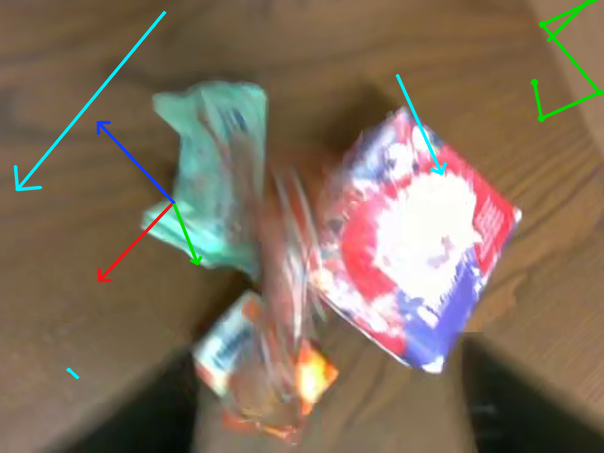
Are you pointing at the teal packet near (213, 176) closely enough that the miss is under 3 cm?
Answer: No.
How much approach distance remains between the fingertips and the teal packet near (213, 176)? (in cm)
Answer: 14.5 cm.
